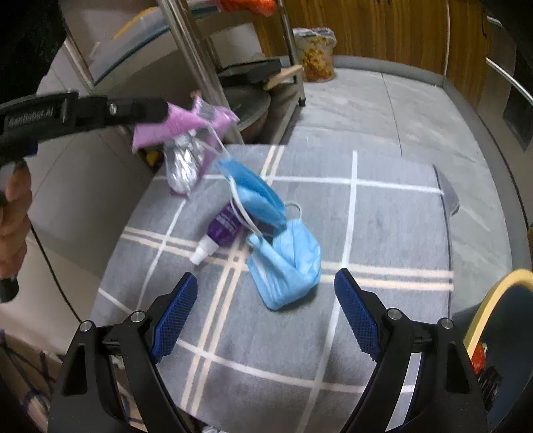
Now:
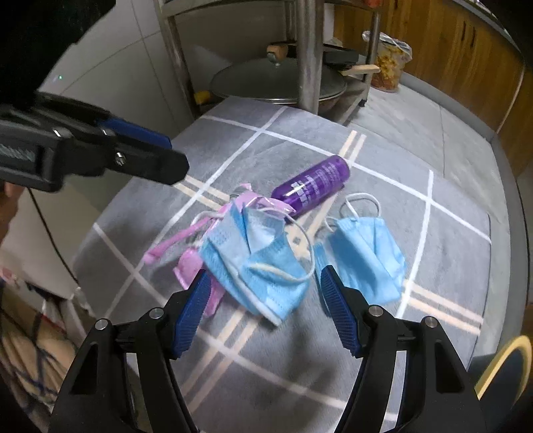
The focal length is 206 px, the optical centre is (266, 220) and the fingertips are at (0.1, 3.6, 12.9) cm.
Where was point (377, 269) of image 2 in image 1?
[284, 267]
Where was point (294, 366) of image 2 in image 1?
[258, 356]
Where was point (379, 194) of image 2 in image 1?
[301, 195]
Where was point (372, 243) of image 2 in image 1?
[292, 243]
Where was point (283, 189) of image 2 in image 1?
[213, 224]
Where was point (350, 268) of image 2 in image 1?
[271, 271]
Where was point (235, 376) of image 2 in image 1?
[217, 373]
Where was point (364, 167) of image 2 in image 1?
[285, 176]
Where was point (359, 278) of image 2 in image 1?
[277, 278]
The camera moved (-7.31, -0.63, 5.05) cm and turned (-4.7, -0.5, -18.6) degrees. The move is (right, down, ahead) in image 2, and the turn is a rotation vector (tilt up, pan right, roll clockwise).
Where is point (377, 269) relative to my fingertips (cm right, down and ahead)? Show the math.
Match in image 1: (284, 267)
Lens distortion: too large to triangulate
Depth by eye ≈ 12.6 cm
Right of the camera ≈ 7.8 cm
Down from the camera ≈ 3.5 cm
Offset = (right, down, depth) − fingertips = (7.8, 3.5, 12.6) − (0.1, 3.6, 12.9) = (7.7, -0.1, -0.3) cm
Would the fingertips close on that exact spot? no
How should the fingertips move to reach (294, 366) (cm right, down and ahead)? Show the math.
Match in image 1: (258, 356)
Lens distortion: too large to triangulate
Depth by eye ≈ 13.6 cm
Right of the camera ≈ 2.2 cm
Down from the camera ≈ 12.0 cm
Offset = (right, down, depth) − fingertips = (2.2, 12.0, 13.6) − (0.1, 3.6, 12.9) = (2.1, 8.4, 0.7) cm
Would the fingertips close on that exact spot? no
